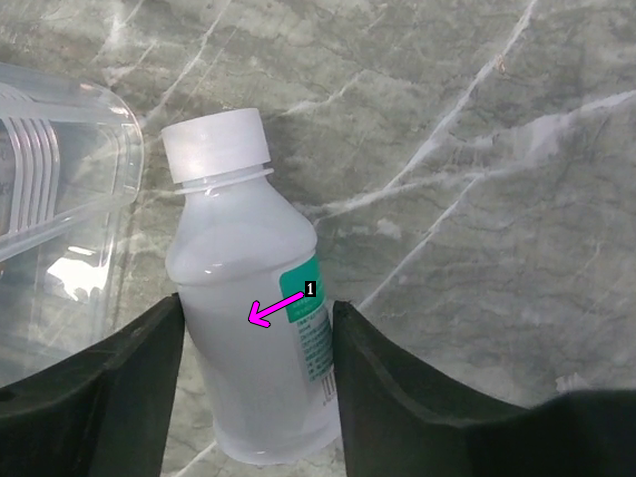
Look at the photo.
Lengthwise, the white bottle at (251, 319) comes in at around 9.9 centimetres.
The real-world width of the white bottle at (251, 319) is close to 4.0 centimetres.
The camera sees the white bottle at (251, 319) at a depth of 12.9 centimetres.
